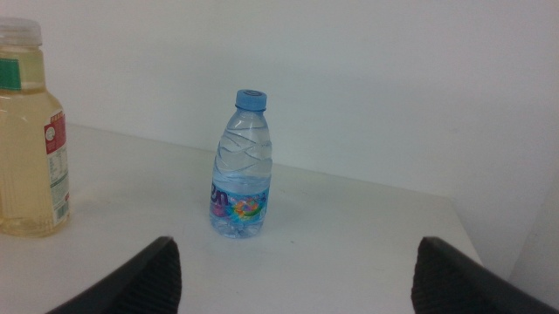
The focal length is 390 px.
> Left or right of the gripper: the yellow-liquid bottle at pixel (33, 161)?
left
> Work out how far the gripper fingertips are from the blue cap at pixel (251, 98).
~31 cm
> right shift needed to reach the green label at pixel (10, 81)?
no
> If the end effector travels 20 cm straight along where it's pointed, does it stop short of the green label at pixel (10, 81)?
yes
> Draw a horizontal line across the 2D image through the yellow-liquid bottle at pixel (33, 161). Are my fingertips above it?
no
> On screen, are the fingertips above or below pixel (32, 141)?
below
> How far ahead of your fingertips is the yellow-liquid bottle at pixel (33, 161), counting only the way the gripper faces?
~25 cm
